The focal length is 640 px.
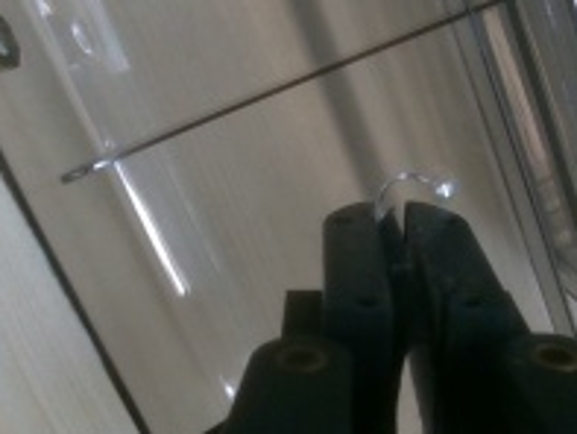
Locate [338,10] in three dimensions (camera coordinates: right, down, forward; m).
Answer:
(0.014, -0.056, 0.170)

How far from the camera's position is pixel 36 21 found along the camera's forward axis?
0.573 ft

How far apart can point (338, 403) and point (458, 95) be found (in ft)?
0.427

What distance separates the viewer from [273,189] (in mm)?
184

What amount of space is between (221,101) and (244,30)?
20mm

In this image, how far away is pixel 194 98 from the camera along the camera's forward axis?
0.178m

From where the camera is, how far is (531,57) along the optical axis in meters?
0.171

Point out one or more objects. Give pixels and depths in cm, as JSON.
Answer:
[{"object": "lid", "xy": [150, 80], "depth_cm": 17.7}]

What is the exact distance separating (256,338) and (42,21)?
4.26 inches

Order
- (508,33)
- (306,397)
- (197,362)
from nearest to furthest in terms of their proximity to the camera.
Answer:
(306,397), (508,33), (197,362)

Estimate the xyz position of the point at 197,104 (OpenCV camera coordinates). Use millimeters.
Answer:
(-25, -31, 178)

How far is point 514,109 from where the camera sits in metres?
0.175

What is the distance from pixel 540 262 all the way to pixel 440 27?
0.075 m

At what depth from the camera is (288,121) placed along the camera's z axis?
178mm

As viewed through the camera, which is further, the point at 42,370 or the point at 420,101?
the point at 42,370

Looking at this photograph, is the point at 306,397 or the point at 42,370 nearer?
the point at 306,397

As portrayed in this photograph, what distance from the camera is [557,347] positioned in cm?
7.0

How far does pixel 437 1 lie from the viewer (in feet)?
0.551
